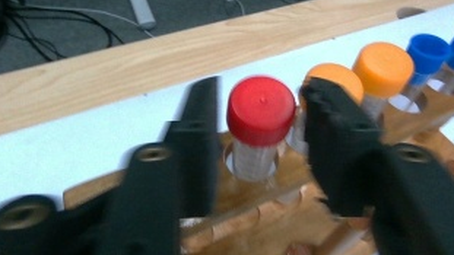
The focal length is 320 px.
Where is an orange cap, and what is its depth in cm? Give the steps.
Pixel: (383, 67)
Edge pixels: (383, 42), (383, 96)
Span in the image = 96 - 42 = 54 px
Actual span: about 2.1 cm
Depth = focal length * actual span / span in the image = 320 * 2.1 / 54 = 12.4 cm
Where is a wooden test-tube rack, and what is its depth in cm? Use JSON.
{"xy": [264, 230], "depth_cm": 18.2}
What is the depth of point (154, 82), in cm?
30.6
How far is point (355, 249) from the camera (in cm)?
17.8
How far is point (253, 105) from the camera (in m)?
0.09
